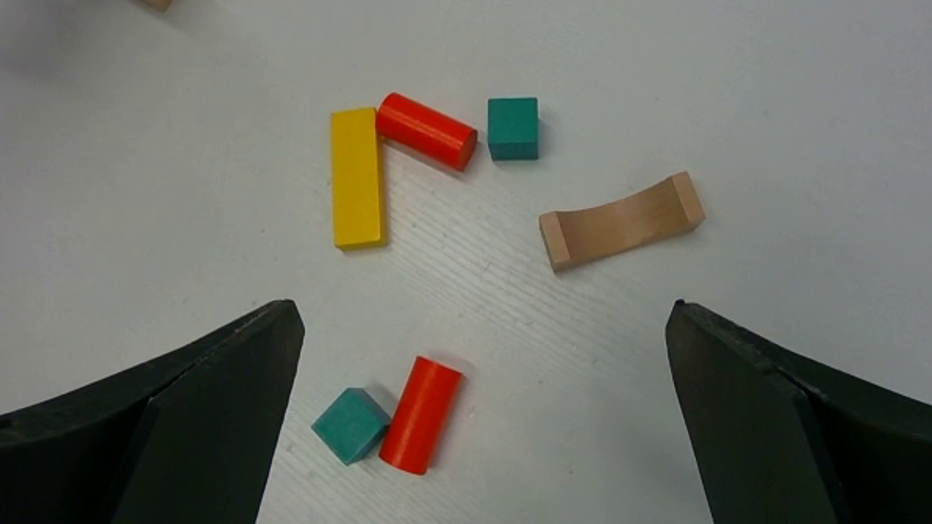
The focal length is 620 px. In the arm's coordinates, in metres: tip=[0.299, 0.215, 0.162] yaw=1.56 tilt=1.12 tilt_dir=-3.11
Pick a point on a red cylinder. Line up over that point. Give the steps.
Red cylinder: pixel (430, 388)
Where the gripper would land: (513, 356)
Error right in the picture: about -0.037 m
Error up in the picture: about -0.015 m
Picture right, in the arm's axes = (cos(yaw), sin(yaw)) = (cos(1.56), sin(1.56)) = (0.011, 1.000)
Picture up, in the arm's axes = (-sin(yaw), cos(yaw)) = (-1.000, 0.011)
Move = error right * picture right + error up * picture up = -0.037 * (0.011, 1.000) + (-0.015) * (-1.000, 0.011) = (0.015, -0.037) m
Target = tip + move = (0.299, 0.215) + (0.015, -0.037) = (0.314, 0.178) m
Distance to move = sqrt(0.015^2 + (-0.037)^2) = 0.040 m
Lined up to begin with (within 0.02 m)? 0.040 >= 0.02, so no
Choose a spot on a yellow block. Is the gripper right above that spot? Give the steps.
Yellow block: pixel (357, 169)
Where the gripper would land: (513, 356)
Error right in the picture: about -0.080 m
Error up in the picture: about 0.095 m
Picture right, in the arm's axes = (cos(yaw), sin(yaw)) = (cos(1.56), sin(1.56)) = (0.011, 1.000)
Picture up, in the arm's axes = (-sin(yaw), cos(yaw)) = (-1.000, 0.011)
Move = error right * picture right + error up * picture up = -0.080 * (0.011, 1.000) + 0.095 * (-1.000, 0.011) = (-0.096, -0.079) m
Target = tip + move = (0.299, 0.215) + (-0.096, -0.079) = (0.203, 0.136) m
Distance to move = sqrt((-0.096)^2 + (-0.079)^2) = 0.124 m
Lined up (within 0.02 m)? 0.124 >= 0.02, so no
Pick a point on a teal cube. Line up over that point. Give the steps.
Teal cube: pixel (354, 423)
Where the gripper would land: (513, 356)
Error right in the picture: about -0.072 m
Error up in the picture: about -0.031 m
Picture right, in the arm's axes = (cos(yaw), sin(yaw)) = (cos(1.56), sin(1.56)) = (0.011, 1.000)
Picture up, in the arm's axes = (-sin(yaw), cos(yaw)) = (-1.000, 0.011)
Move = error right * picture right + error up * picture up = -0.072 * (0.011, 1.000) + (-0.031) * (-1.000, 0.011) = (0.030, -0.072) m
Target = tip + move = (0.299, 0.215) + (0.030, -0.072) = (0.329, 0.143) m
Distance to move = sqrt(0.030^2 + (-0.072)^2) = 0.078 m
Lined up to begin with (within 0.02 m)? 0.078 >= 0.02, so no
